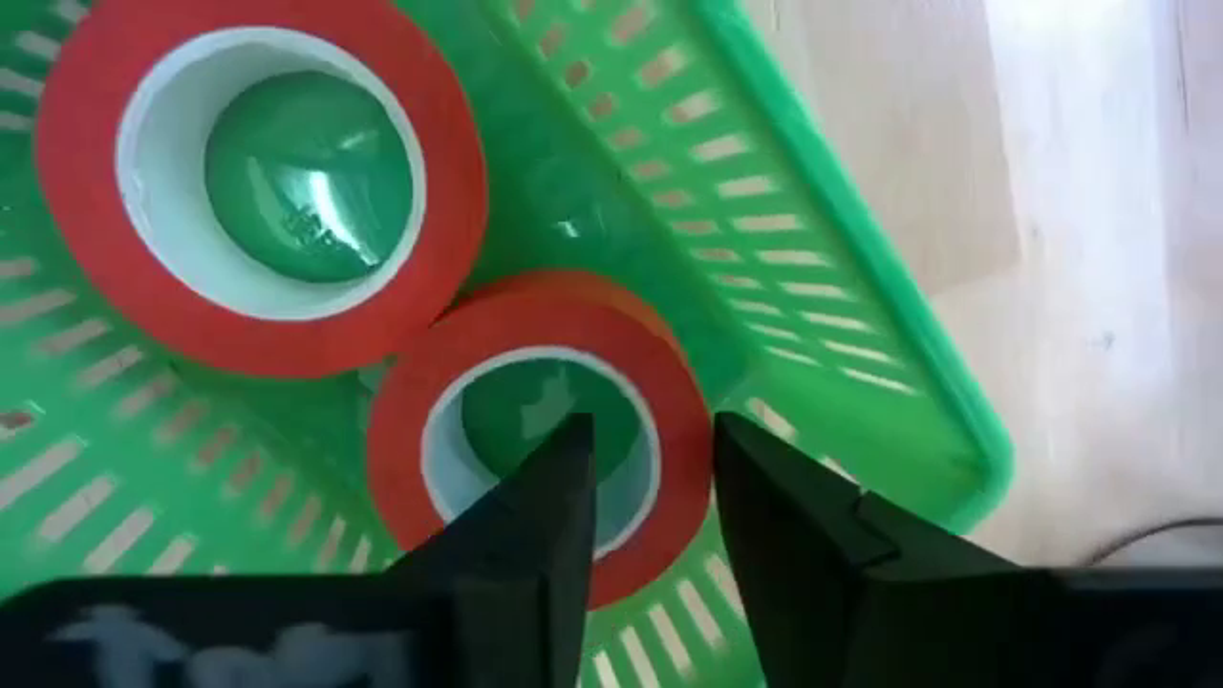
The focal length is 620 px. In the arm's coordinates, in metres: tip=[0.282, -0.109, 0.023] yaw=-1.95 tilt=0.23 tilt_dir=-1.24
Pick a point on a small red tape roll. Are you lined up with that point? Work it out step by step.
Small red tape roll: pixel (516, 413)
Spot straight below the gripper: (669, 446)
Offset right in the picture ≈ -0.026 m
Offset up in the picture ≈ -0.003 m
Picture right, in the arm's axes = (cos(yaw), sin(yaw)) = (cos(-1.95), sin(-1.95)) = (-0.370, -0.929)
Picture up, in the arm's axes = (-sin(yaw), cos(yaw)) = (0.929, -0.370)
Move = offset right × picture right + offset up × picture up = -0.026 × (-0.370, -0.929) + (-0.003) × (0.929, -0.370) = (0.007, 0.025) m
Goal = tip + move = (0.282, -0.109) + (0.007, 0.025) = (0.289, -0.084) m
Distance to move = √(0.007² + 0.025²) = 0.026 m
Lined up (within 0.02 m)? 0.026 ≥ 0.02, so no
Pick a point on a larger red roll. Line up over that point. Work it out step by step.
Larger red roll: pixel (258, 182)
Spot straight below the gripper: (669, 446)
Offset right in the picture ≈ -0.072 m
Offset up in the picture ≈ 0.046 m
Picture right, in the arm's axes = (cos(yaw), sin(yaw)) = (cos(-1.95), sin(-1.95)) = (-0.370, -0.929)
Picture up, in the arm's axes = (-sin(yaw), cos(yaw)) = (0.929, -0.370)
Move = offset right × picture right + offset up × picture up = -0.072 × (-0.370, -0.929) + 0.046 × (0.929, -0.370) = (0.069, 0.050) m
Goal = tip + move = (0.282, -0.109) + (0.069, 0.050) = (0.351, -0.059) m
Distance to move = √(0.069² + 0.050²) = 0.085 m
Lined up already (within 0.02 m)? 0.085 ≥ 0.02, so no
